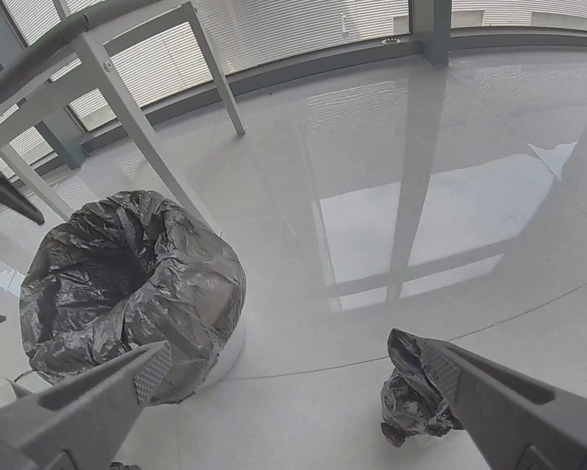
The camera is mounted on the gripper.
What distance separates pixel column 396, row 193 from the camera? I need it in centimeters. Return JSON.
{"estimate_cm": 50.2}
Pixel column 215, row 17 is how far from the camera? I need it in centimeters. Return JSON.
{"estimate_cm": 71.6}
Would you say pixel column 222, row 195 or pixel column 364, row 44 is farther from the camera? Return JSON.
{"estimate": "pixel column 364, row 44"}
